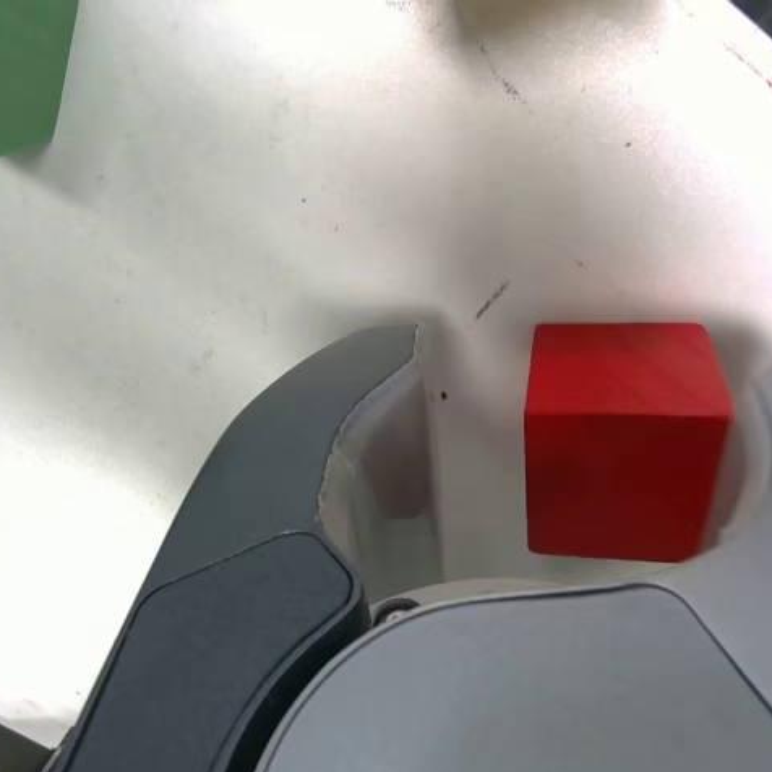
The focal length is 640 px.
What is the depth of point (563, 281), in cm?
15.1
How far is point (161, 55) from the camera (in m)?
0.14
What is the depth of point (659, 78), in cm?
12.4
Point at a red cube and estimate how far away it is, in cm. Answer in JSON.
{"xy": [628, 401], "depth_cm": 11.9}
